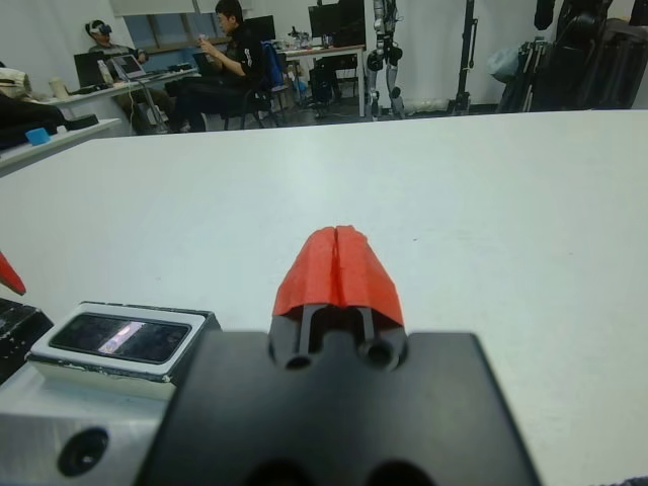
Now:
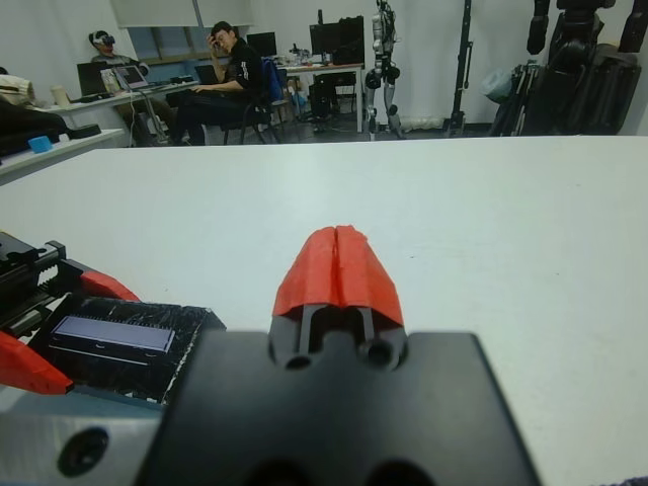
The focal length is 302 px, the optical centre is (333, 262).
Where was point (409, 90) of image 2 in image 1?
[412, 72]
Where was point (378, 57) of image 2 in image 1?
[379, 37]
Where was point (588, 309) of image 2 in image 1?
[605, 290]
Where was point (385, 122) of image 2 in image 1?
[388, 105]
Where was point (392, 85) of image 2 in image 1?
[394, 66]
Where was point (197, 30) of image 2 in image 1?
[194, 17]
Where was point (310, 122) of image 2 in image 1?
[311, 107]
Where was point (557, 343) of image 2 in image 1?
[572, 327]
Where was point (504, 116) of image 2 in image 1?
[511, 97]
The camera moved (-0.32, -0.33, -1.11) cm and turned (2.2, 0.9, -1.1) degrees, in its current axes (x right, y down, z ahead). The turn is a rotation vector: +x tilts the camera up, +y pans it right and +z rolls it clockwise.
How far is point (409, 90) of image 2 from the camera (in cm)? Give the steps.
Same point in image 1: (412, 72)
Lens distortion: small
Corrected for the turn = (412, 72) rotated by (-2.2, -0.9, 1.1) degrees = (409, 90)
Parallax in x = 409 - 409 = 0 px, too small to triangulate
Depth by eye ≈ 283.7 cm
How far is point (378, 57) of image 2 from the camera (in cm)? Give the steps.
Same point in image 1: (379, 37)
Lens distortion: small
Corrected for the turn = (379, 37) rotated by (-2.2, -0.9, 1.1) degrees = (377, 56)
Parallax in x = 377 - 378 = -1 px, too small to triangulate
Depth by eye ≈ 240.7 cm
